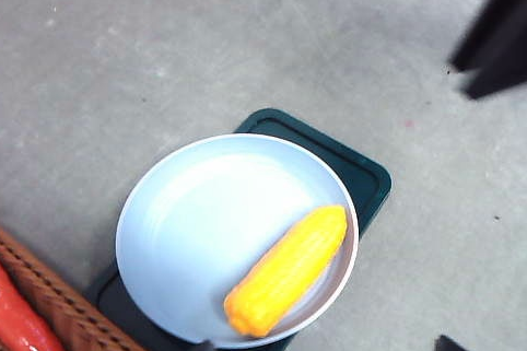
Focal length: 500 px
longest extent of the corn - 14.0 centimeters
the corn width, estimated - 4.6 centimeters
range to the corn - 39.6 centimeters
